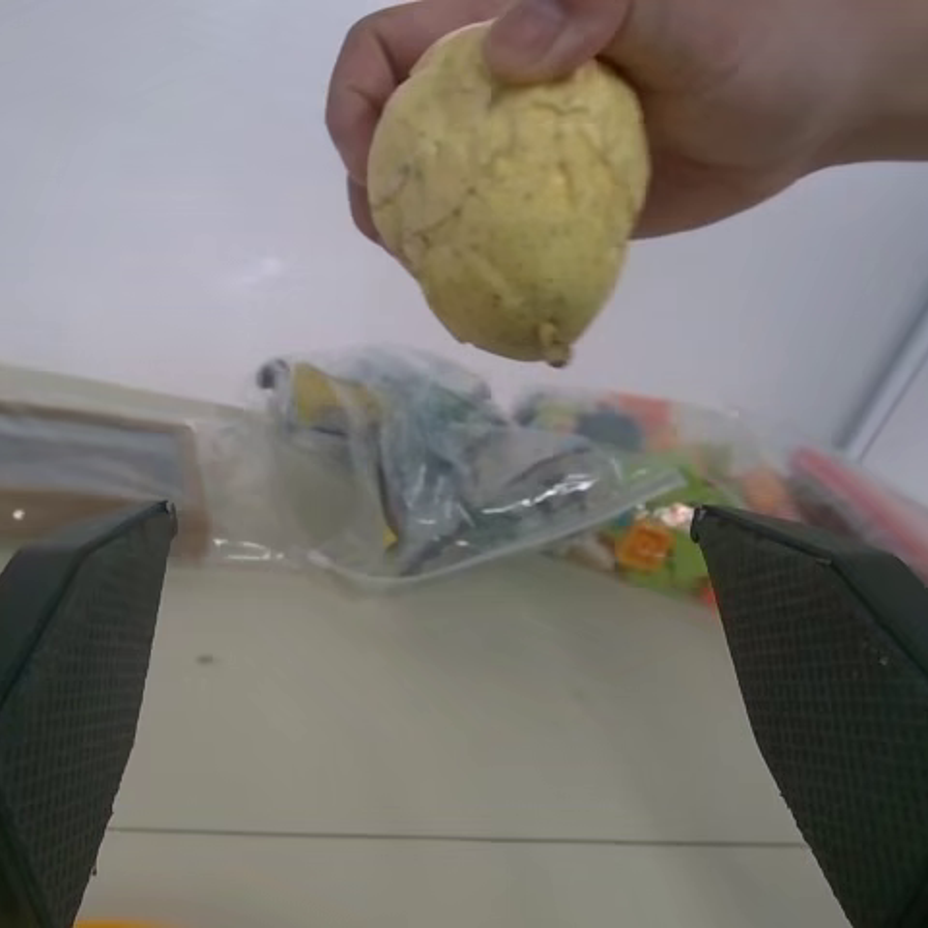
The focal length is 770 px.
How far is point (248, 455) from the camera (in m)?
0.577
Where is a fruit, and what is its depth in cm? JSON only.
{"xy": [505, 182], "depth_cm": 15.4}
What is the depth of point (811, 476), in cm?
65.1
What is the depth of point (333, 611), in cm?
43.9
